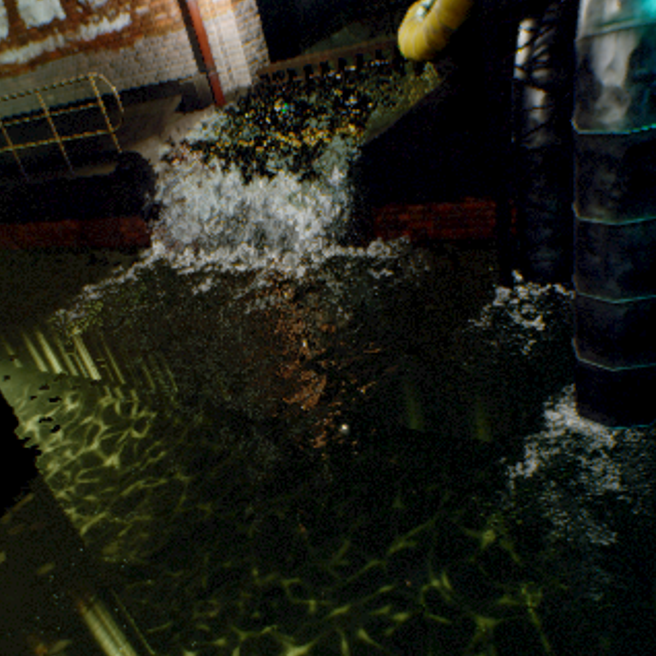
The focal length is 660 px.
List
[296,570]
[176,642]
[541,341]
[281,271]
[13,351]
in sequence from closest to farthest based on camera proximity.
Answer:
[541,341] → [176,642] → [296,570] → [281,271] → [13,351]

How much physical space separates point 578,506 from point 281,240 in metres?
5.68

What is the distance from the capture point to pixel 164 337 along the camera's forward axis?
468 inches

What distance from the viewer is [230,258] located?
33.0ft

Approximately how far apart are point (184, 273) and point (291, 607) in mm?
5460

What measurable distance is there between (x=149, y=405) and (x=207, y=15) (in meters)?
6.78

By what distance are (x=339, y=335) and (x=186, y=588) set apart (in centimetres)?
438

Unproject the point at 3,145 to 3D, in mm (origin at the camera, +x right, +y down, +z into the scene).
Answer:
(-6894, -3742, 13976)

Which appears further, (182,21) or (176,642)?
(182,21)

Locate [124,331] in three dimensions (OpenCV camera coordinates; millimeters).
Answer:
(-3914, 120, 12365)

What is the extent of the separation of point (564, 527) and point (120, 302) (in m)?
8.20

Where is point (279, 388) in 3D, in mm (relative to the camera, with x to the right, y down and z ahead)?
(-866, 1097, 11134)

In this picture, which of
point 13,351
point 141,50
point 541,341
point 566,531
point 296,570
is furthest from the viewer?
point 13,351

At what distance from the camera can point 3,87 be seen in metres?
13.8

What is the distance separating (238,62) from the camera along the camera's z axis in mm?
11057

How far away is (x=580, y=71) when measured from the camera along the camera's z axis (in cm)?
395

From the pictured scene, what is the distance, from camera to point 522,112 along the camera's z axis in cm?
616

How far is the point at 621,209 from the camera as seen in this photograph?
407 cm

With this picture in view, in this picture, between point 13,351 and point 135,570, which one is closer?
point 135,570

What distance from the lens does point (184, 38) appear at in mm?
11215

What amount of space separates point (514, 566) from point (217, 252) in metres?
6.06

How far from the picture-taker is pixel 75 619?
6.31m

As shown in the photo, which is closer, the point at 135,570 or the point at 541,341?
the point at 541,341
